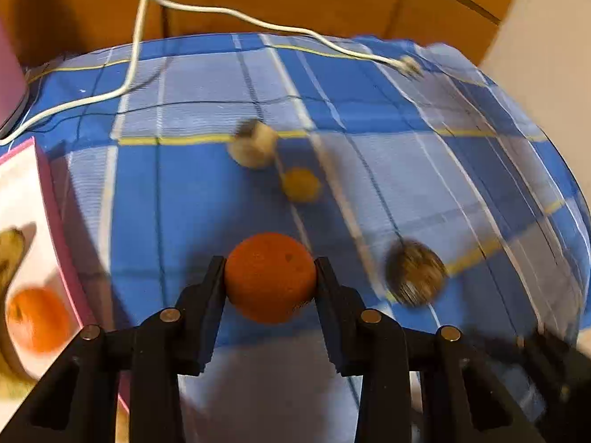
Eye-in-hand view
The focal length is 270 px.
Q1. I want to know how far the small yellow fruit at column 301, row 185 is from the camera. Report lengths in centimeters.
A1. 18.6 cm

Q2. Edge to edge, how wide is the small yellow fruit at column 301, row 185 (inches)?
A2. 1.1 in

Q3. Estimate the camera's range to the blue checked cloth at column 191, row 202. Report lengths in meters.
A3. 0.183 m

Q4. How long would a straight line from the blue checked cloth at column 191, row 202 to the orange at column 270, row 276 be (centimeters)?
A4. 10.6 cm

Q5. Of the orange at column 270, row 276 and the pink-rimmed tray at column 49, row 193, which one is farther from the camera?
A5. the pink-rimmed tray

